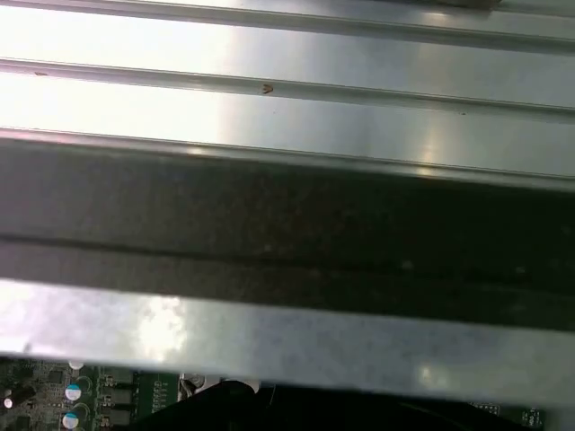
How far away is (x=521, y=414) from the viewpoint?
17.7 centimetres

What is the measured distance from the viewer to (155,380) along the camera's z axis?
17.8 cm
